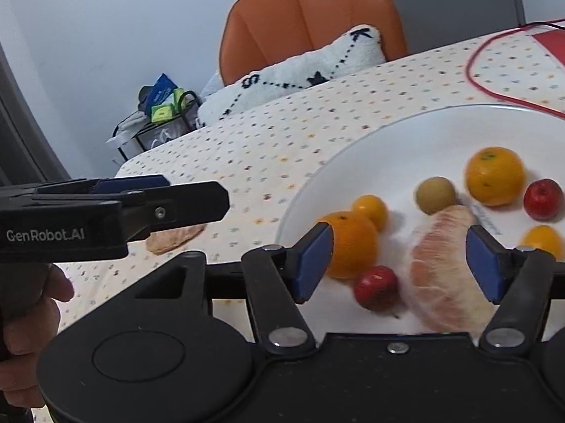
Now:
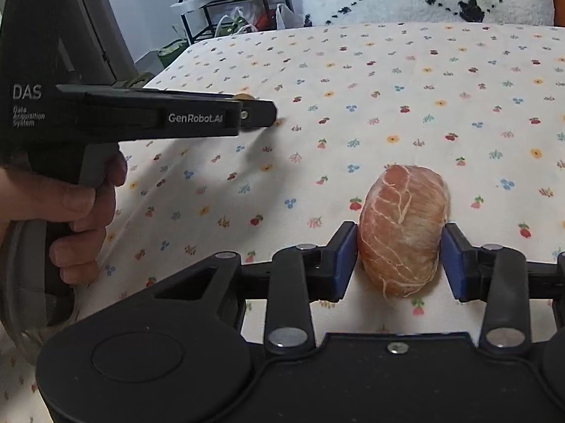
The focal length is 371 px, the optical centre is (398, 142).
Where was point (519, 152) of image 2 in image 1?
[277, 162]
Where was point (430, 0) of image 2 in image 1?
[285, 85]
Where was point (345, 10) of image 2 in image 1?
[228, 112]
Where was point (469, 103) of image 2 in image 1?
[262, 147]
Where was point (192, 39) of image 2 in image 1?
hidden
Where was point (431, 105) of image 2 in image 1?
[243, 155]
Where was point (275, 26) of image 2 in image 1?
hidden
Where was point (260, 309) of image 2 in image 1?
[158, 257]
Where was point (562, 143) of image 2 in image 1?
[302, 150]
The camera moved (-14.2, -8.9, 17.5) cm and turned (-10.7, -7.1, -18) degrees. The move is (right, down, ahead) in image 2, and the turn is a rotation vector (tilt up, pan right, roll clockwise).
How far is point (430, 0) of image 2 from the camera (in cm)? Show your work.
In image 1: (285, 85)
Lens distortion: too large to triangulate
Estimated depth ≈ 62.5 cm
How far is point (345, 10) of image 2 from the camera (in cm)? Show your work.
In image 1: (228, 112)
Lens distortion: too large to triangulate
Estimated depth ≈ 62.7 cm
